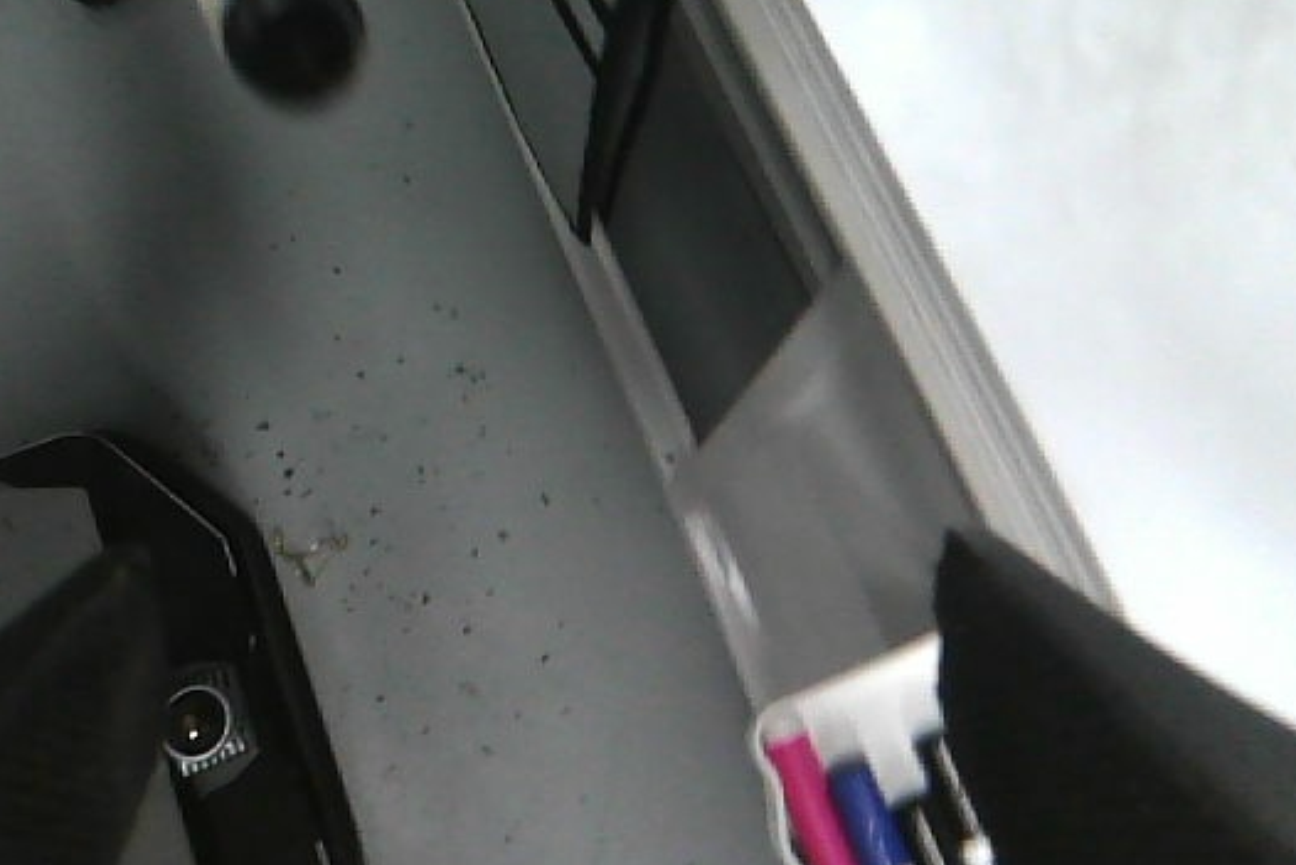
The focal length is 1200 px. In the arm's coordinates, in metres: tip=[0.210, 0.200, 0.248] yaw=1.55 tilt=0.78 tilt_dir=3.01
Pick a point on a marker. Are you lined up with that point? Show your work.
Marker: pixel (880, 851)
Spot straight below the gripper: (438, 811)
Error right in the image ≈ 0.128 m
Error up in the image ≈ -0.026 m
Image right, in the arm's axes = (cos(yaw), sin(yaw)) = (cos(1.55), sin(1.55)) = (0.021, 1.000)
Image up, in the arm's axes = (-sin(yaw), cos(yaw)) = (-1.000, 0.021)
Move = error right × image right + error up × image up = 0.128 × (0.021, 1.000) + (-0.026) × (-1.000, 0.021) = (0.029, 0.127) m
Target = tip + move = (0.210, 0.200) + (0.029, 0.127) = (0.239, 0.327) m
Distance to move = √(0.029² + 0.127²) = 0.130 m
Lined up (within 0.02 m)? 0.130 ≥ 0.02, so no
